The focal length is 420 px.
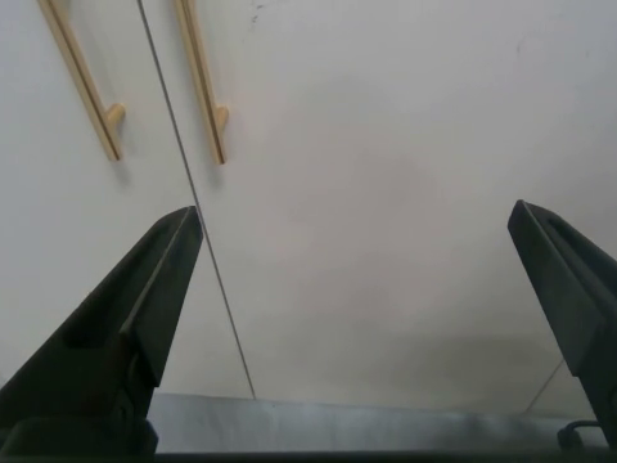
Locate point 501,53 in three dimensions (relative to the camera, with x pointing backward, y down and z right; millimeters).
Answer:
(-232, -102, 111)

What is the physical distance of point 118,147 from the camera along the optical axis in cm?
29.8

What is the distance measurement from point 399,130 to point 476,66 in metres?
0.06

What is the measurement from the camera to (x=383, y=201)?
1.040 feet

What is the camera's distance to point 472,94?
0.823ft

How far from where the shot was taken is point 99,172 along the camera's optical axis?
321mm

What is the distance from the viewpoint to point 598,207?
0.30m

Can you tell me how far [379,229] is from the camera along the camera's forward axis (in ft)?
1.12

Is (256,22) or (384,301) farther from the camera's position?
(384,301)

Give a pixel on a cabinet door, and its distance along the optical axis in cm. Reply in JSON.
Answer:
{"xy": [405, 193], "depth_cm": 31.0}

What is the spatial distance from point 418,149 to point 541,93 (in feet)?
0.27

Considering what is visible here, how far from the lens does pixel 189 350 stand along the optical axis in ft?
1.70

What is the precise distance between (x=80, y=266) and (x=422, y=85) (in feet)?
1.15

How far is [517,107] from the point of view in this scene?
0.25m

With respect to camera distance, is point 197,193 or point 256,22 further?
point 197,193

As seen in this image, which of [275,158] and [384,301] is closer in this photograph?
[275,158]

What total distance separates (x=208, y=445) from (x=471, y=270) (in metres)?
0.57

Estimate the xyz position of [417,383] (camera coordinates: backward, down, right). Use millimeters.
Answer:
(-542, 202, 144)
